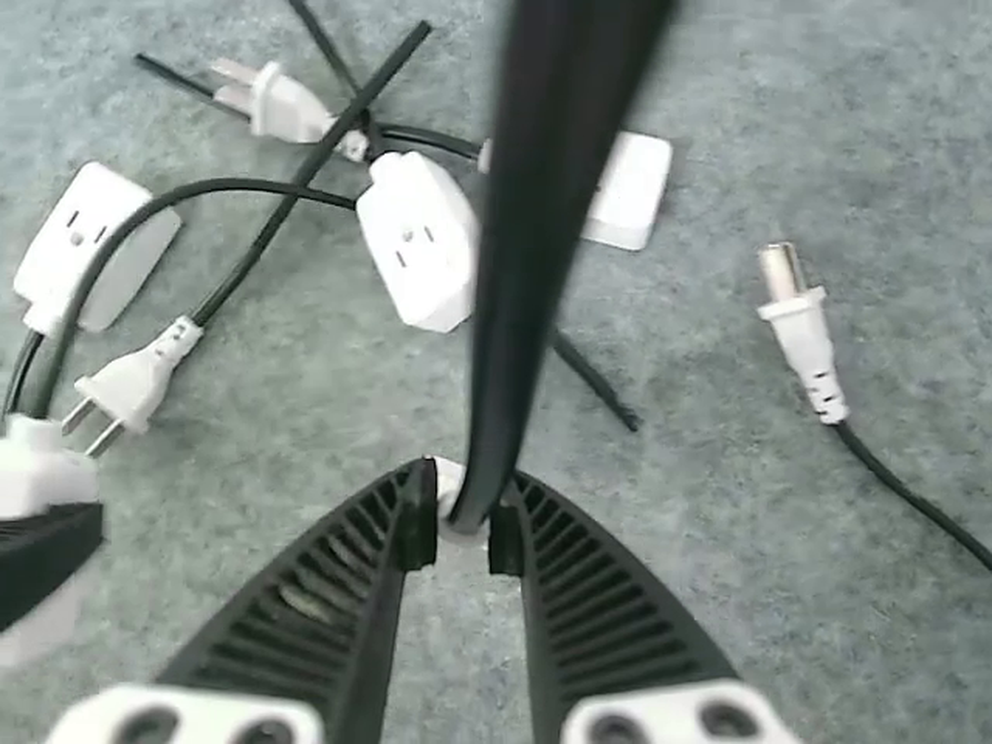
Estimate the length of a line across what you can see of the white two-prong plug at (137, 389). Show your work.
True size ≈ 2.1 cm
Endpoints: (118, 358), (152, 412)
Apparent size = √((152 − 118)² + (412 − 358)²) = 64 px
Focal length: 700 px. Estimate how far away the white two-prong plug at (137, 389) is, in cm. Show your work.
Distance = focal length × true size / apparent size = 700 × 2.1 / 64 = 23.0 cm
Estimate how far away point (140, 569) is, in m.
0.222
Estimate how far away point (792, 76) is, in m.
0.230
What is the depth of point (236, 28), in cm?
25.8
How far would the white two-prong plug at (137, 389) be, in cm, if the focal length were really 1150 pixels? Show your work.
Distance = focal length × true size / apparent size = 1150 × 2.1 / 64 = 37.7 cm
